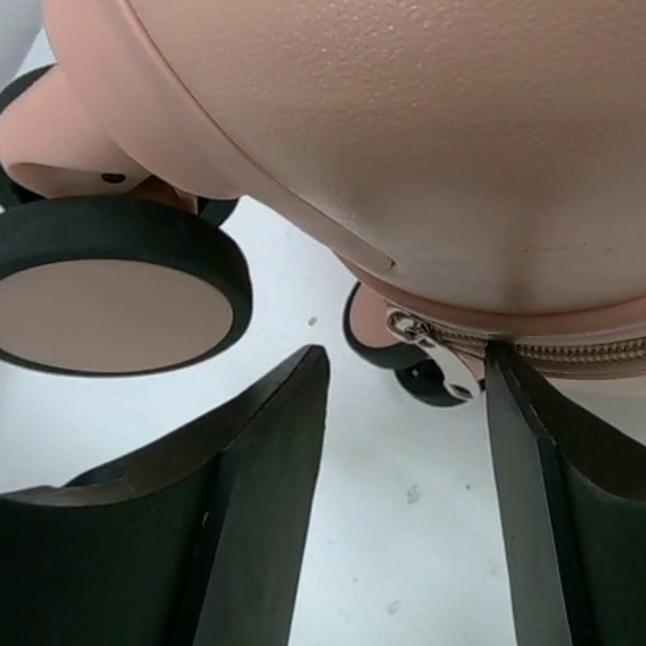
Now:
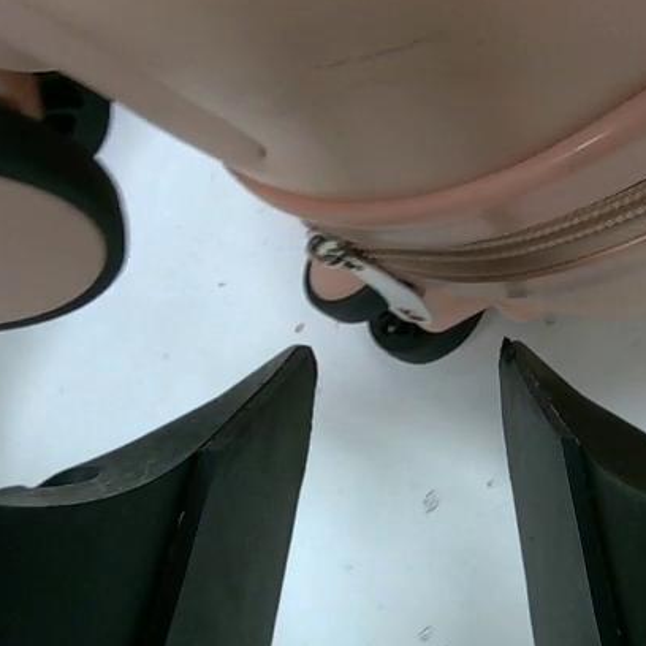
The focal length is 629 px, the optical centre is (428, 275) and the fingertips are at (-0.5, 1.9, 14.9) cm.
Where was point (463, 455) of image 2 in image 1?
[448, 462]
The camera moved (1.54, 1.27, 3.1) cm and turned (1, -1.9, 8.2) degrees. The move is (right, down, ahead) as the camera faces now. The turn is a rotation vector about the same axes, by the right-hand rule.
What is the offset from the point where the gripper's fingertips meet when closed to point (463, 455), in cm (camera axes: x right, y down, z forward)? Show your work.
In image 1: (448, 462)
Lens distortion: small
Corrected for the turn = (448, 462) rotated by (-1, 1.9, -8.2) degrees = (496, 468)
Parallax in x = 496 - 463 = 33 px
Pixels from centre = 496 - 428 = 68 px
Depth = (focal length × move right - pixels from centre × move ahead) / parallax = (629 × 1.54 - 68 × 3.1) / 33 = (968.66 - 210.8) / 33 = 757.86 / 33 = 23.0 cm
Right of the camera = (x - centre x) × depth / focal length = (463 - 428) × 23.0 / 629 = 1.3 cm
Down from the camera = (y - centre y) × depth / focal length = (455 - 275) × 23.0 / 629 = 6.6 cm
Offset = (right, down, depth) - fingertips = (1.3, 6.6, 23.0) - (-0.5, 1.9, 14.9) = (1.8, 4.7, 8.1) cm
Between the fingers? no
